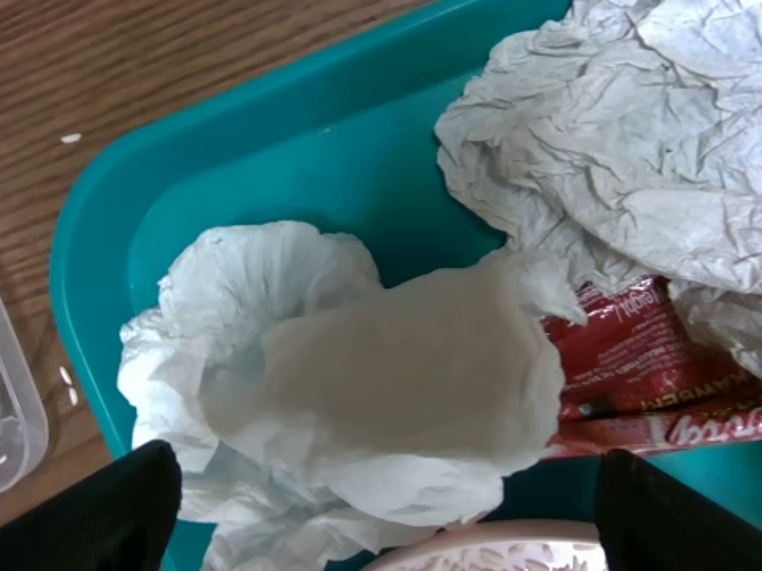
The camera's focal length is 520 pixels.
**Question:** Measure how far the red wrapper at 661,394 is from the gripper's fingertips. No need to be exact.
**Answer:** Approx. 7 cm.

